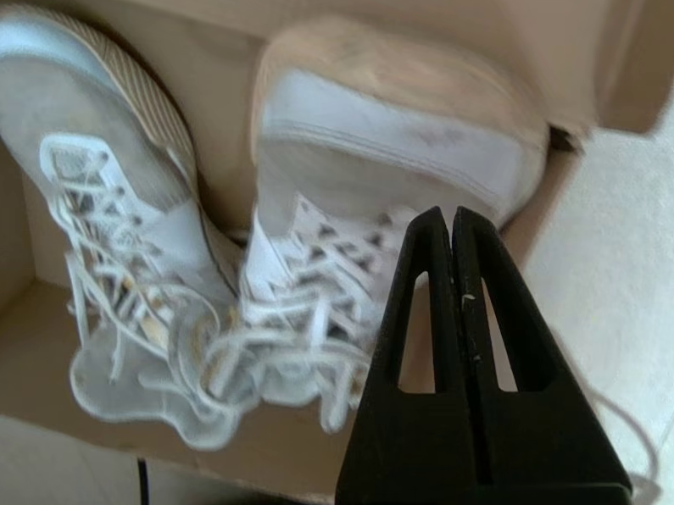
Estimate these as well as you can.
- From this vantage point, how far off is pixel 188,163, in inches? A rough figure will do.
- approx. 14 inches
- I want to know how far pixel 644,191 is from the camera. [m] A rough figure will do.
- approx. 0.32 metres
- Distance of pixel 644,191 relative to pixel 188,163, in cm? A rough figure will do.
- approx. 28 centimetres
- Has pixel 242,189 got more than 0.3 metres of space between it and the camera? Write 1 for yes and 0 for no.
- 1
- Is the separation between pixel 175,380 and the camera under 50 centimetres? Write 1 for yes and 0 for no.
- 1
